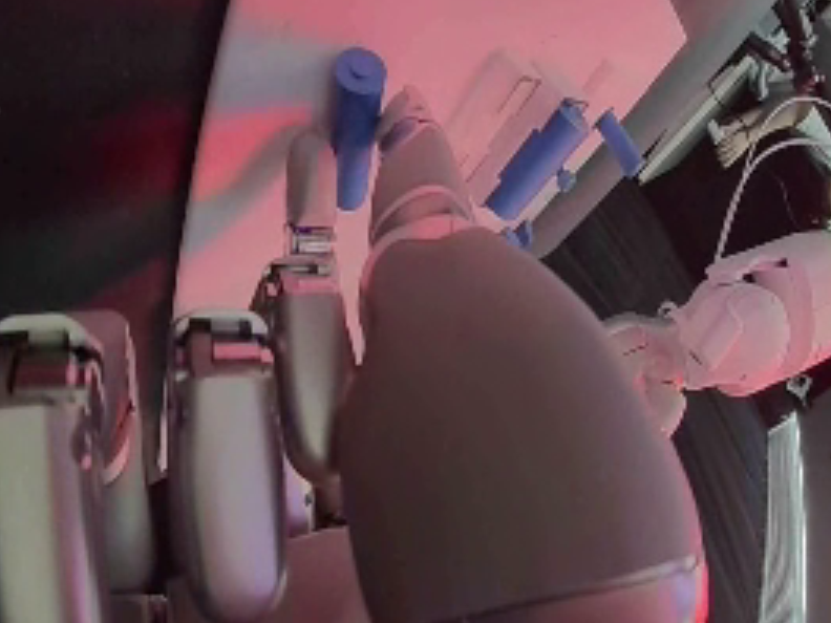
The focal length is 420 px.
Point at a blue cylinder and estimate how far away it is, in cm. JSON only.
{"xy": [565, 133], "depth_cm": 18.3}
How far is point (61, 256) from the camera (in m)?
0.100
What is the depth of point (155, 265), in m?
0.130
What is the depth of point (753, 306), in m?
0.300
